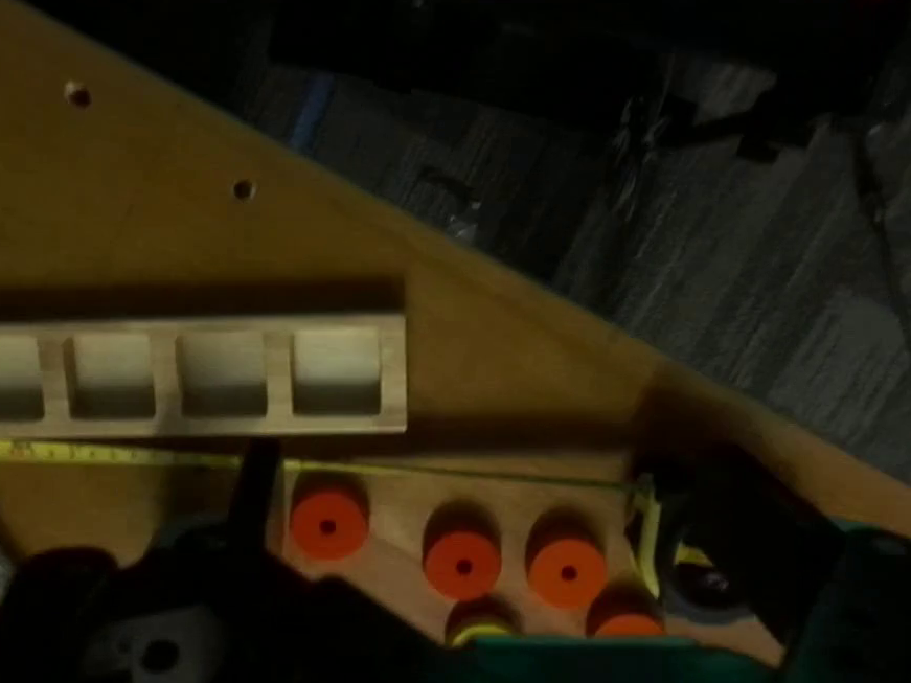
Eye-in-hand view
(1) Estimate the real-world distance between the narrow light-wood board at (230, 374) and the round orange disc at (569, 575). (in cm) Roughly is fine. Answer in JSON.
Solution: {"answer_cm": 18}
(2) Give your best guess for how wide the round orange disc at (569, 575) is. (in cm) Roughly is fine. Answer in JSON.
Solution: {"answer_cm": 3}
